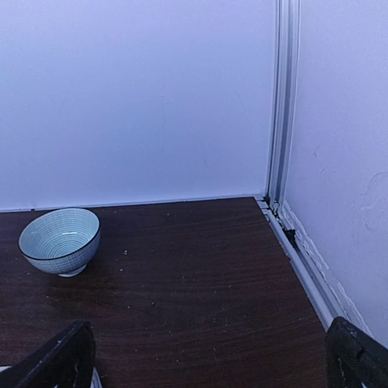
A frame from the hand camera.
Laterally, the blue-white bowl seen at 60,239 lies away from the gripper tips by 20.3cm to the left.
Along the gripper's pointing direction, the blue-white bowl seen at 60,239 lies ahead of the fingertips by 22.3cm.
